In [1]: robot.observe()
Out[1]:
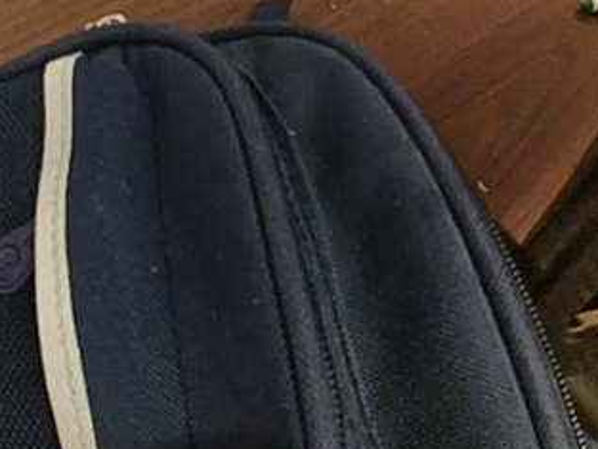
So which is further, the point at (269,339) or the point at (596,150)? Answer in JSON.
{"result": "point at (596,150)"}

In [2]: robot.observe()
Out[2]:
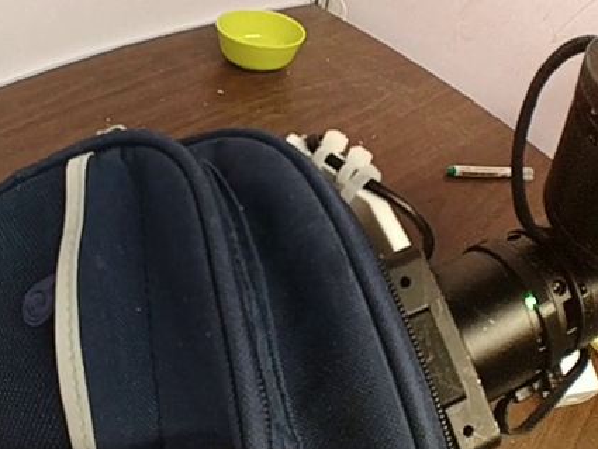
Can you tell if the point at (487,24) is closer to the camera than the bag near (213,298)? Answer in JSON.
{"result": false}

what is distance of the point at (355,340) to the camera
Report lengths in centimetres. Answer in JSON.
{"result_cm": 11.6}

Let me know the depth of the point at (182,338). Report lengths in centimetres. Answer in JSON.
{"result_cm": 11.0}

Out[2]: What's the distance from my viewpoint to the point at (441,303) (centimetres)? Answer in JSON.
{"result_cm": 12.4}

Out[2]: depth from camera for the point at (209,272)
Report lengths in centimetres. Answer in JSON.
{"result_cm": 11.1}

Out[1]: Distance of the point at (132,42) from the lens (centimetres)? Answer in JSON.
{"result_cm": 14.4}

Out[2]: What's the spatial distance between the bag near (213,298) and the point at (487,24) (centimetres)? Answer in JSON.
{"result_cm": 69.4}

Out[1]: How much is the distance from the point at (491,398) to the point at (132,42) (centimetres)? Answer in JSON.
{"result_cm": 11.0}

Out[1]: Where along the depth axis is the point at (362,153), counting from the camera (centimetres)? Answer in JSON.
{"result_cm": 13.4}

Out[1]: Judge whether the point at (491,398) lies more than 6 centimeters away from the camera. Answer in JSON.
{"result": true}

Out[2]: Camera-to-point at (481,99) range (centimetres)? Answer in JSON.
{"result_cm": 70.4}

